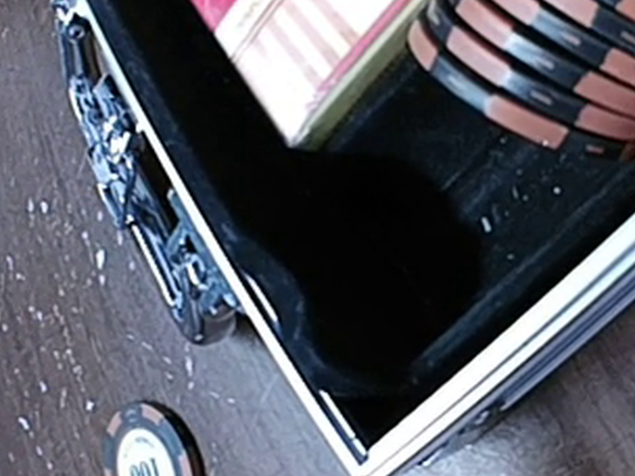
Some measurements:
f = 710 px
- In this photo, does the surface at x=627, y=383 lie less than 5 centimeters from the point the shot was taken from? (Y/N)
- N.
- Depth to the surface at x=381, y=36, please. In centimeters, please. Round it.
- 12 centimeters.
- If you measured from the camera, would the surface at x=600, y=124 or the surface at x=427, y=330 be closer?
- The surface at x=600, y=124.
